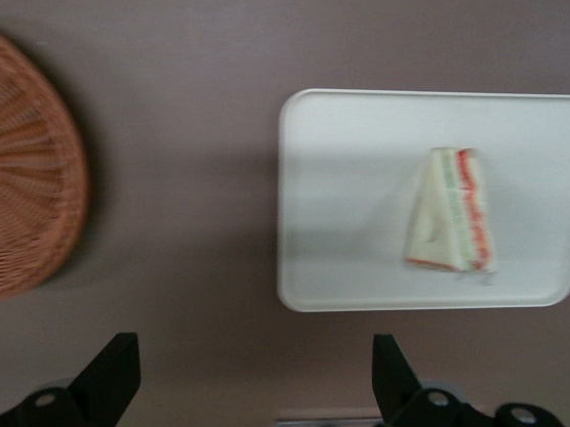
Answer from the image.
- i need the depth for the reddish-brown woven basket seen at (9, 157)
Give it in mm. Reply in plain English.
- About 414 mm from the camera.
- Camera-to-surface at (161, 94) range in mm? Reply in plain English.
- It's about 415 mm away.
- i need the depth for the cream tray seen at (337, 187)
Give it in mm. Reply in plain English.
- Depth: 456 mm.
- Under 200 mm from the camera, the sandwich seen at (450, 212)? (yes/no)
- No.
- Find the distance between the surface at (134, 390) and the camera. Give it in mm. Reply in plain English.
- The depth is 143 mm.
